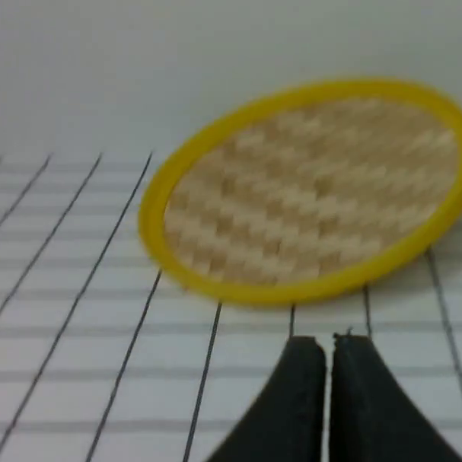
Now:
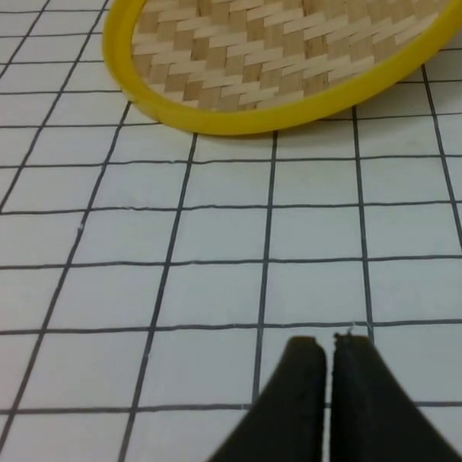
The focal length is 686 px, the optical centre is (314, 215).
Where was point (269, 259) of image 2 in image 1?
hidden
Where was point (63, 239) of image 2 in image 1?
[96, 403]
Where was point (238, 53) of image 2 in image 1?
[259, 231]
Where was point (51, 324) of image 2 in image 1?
out of view
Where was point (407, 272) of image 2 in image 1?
hidden
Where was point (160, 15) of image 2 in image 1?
[189, 195]
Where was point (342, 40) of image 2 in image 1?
[352, 224]
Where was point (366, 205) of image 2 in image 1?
hidden
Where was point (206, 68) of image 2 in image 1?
[230, 244]
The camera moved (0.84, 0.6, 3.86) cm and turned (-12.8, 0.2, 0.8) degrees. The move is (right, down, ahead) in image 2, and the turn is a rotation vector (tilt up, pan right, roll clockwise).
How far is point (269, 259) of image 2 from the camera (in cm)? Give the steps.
Match in image 1: hidden, so can't triangulate
Estimated depth ~ 32.8 cm
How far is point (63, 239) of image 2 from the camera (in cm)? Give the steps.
Match in image 1: (96, 403)
Lens distortion: small
Without the rotation = (96, 403) rotated by (12.8, -0.2, -0.8) degrees = (103, 248)
Shift in x = 103 - 63 = 40 px
Pixels from centre = 103 - 314 = -211 px
Depth = (focal length * move right - pixels from centre * move ahead) / shift = (686 * 0.84 - (-211) * 3.86) / 40 = (576.24 - (-814.46)) / 40 = 1390.7 / 40 = 34.8 cm
